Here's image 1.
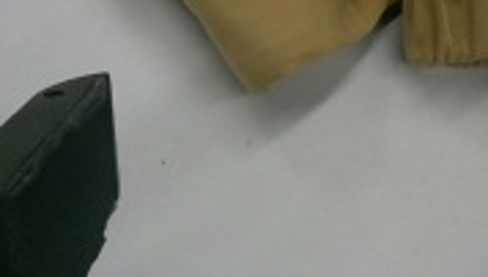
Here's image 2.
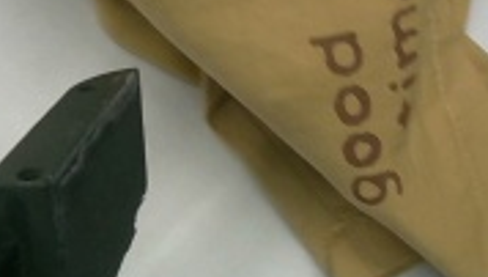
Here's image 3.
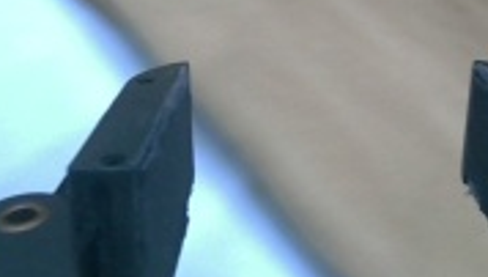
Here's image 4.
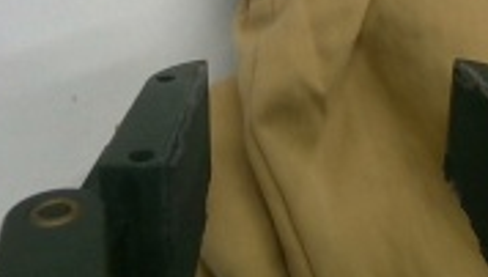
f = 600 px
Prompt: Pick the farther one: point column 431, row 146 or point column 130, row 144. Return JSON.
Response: {"result": "point column 431, row 146"}

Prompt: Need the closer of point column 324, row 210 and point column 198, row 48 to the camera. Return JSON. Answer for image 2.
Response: {"result": "point column 198, row 48"}

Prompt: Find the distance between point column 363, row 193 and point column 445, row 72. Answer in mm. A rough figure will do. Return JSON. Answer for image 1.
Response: {"result_mm": 74}

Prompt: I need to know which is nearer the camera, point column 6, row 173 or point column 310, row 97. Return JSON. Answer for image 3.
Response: {"result": "point column 6, row 173"}

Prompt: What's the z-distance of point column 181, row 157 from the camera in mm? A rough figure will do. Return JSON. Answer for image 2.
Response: {"result_mm": 177}

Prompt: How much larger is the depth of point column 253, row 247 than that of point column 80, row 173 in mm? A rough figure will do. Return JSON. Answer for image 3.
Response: {"result_mm": 111}

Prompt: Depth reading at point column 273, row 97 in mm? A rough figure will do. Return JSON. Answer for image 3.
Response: {"result_mm": 210}

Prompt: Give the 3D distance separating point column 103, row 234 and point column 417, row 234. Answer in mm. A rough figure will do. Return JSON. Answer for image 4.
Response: {"result_mm": 65}

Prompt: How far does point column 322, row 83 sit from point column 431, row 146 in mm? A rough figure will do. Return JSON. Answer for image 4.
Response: {"result_mm": 26}

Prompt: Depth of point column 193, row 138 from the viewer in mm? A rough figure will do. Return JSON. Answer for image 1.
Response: {"result_mm": 224}

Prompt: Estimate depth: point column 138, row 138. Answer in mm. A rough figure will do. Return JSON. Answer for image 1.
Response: {"result_mm": 219}

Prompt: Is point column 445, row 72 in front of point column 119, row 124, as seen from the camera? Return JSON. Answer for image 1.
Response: {"result": false}

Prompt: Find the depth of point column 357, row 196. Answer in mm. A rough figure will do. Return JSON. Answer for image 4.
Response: {"result_mm": 114}

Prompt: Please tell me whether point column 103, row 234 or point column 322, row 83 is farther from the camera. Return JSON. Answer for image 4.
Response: {"result": "point column 322, row 83"}

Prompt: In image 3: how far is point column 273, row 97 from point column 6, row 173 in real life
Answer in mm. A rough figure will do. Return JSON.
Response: {"result_mm": 89}

